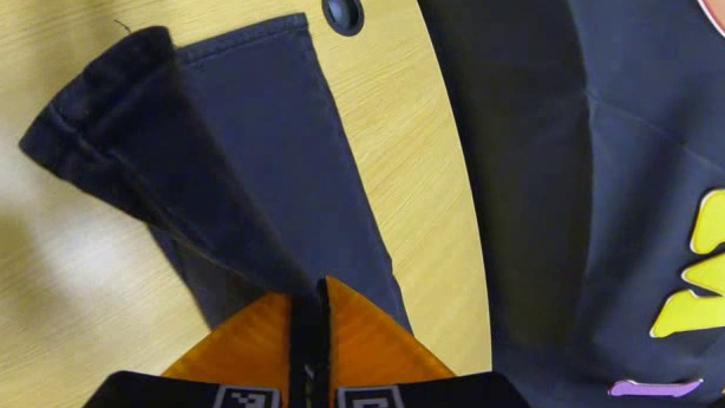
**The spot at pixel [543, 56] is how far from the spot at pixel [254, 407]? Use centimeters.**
42.2

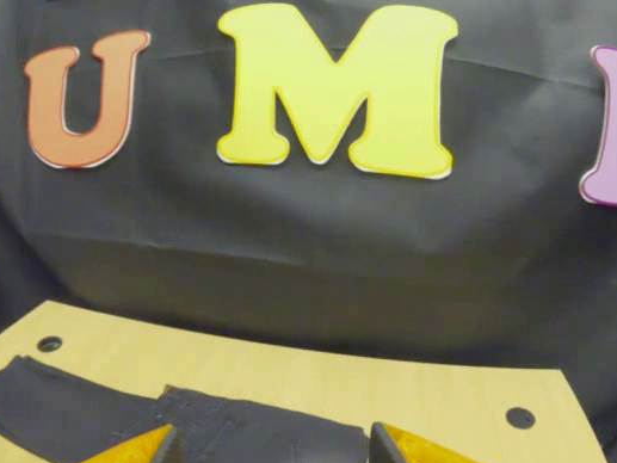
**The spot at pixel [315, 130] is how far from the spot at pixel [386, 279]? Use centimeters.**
28.8

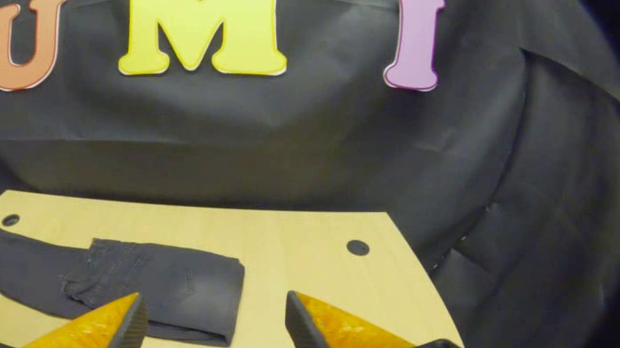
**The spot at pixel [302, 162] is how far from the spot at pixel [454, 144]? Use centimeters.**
46.1

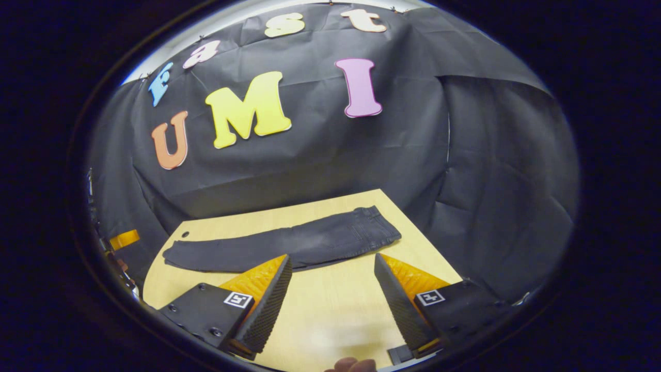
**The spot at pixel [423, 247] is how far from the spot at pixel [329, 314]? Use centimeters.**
31.7

